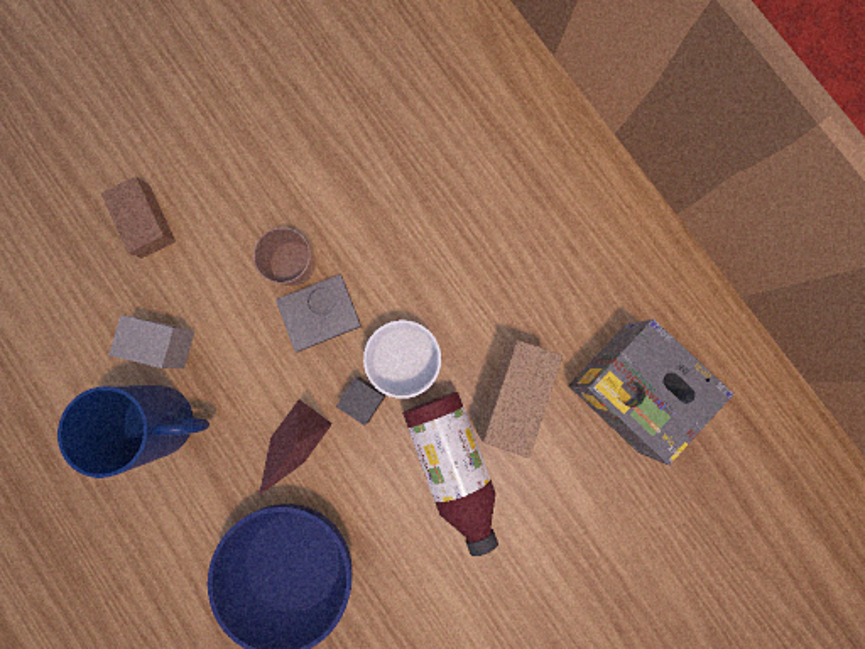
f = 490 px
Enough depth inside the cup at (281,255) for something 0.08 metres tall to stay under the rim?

No

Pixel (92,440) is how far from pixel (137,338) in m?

0.10 metres

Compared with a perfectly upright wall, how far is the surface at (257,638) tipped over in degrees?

9 degrees

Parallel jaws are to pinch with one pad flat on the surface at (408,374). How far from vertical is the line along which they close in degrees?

0 degrees

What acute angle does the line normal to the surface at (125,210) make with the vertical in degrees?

0 degrees

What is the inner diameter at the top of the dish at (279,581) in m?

0.13 metres

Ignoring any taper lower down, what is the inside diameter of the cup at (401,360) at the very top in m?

0.07 metres

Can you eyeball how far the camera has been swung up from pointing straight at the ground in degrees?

5 degrees

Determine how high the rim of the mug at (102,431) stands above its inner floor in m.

0.09 metres

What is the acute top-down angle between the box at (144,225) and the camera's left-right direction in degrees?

63 degrees

